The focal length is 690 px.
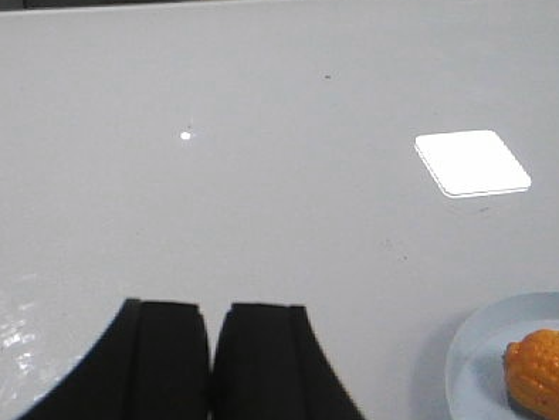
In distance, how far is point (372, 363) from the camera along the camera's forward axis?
454mm

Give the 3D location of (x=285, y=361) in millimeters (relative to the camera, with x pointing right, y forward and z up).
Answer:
(1, 99, -21)

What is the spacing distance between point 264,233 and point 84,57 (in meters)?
0.314

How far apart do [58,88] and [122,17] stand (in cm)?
16.0

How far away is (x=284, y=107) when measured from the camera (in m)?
0.667

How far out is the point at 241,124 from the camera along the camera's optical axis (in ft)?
2.105

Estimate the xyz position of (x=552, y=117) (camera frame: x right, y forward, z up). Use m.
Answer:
(0.256, 0.687, 0.088)

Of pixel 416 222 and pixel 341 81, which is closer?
pixel 416 222

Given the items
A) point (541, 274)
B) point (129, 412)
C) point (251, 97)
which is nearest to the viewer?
point (129, 412)

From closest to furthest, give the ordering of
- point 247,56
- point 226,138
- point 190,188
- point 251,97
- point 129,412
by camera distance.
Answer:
point 129,412 → point 190,188 → point 226,138 → point 251,97 → point 247,56

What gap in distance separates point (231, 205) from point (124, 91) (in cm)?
19.4

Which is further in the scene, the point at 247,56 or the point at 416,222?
the point at 247,56

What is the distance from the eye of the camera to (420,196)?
583mm

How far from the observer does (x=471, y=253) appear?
1.765 feet

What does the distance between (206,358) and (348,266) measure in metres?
0.423

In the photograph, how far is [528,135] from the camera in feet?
2.169

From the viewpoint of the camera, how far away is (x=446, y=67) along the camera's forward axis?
746mm

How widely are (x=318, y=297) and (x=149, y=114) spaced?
26.0 cm

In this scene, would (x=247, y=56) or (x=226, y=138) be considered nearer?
(x=226, y=138)

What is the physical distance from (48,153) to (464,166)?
0.359 meters

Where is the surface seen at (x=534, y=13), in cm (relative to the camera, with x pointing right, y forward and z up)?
(29.9, 85.6, 23.3)

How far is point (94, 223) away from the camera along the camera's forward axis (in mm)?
527

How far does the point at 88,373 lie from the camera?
3.53 inches
